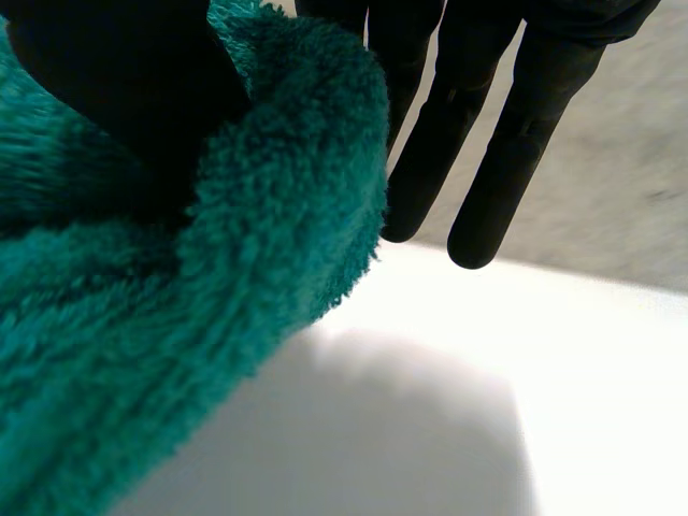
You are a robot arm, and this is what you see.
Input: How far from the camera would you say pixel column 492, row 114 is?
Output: 506 millimeters.
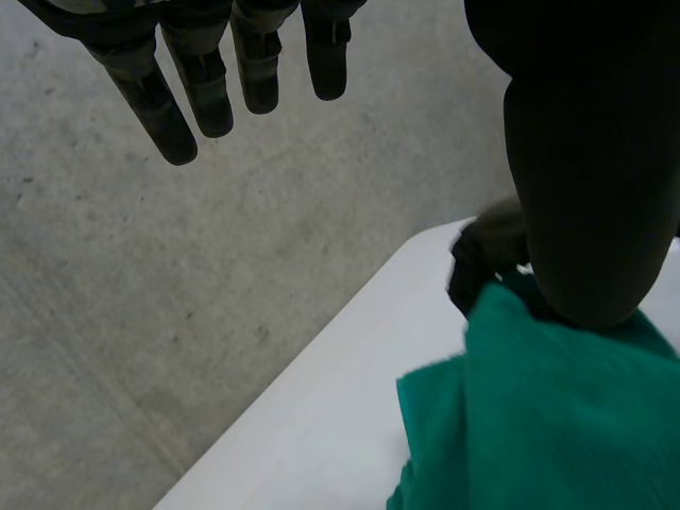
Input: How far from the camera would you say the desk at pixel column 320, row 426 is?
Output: 515 millimeters.
